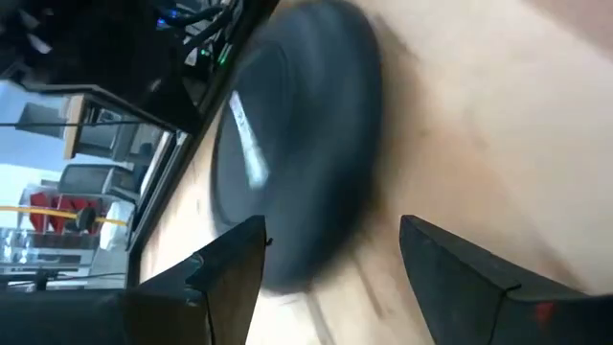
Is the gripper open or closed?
The gripper is open, with a gap between its two fingers.
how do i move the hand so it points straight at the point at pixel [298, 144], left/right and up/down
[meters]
0.016 metres to the left and 0.013 metres up
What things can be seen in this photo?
A blurry dark rounded object, a pale tan surface, two black gripper fingers, dark equipment with cables, and a background with chairs.
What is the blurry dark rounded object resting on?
a light wooden-looking surface
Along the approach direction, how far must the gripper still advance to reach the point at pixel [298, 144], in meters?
about 0.070 metres
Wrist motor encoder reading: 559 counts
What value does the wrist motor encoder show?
559 counts
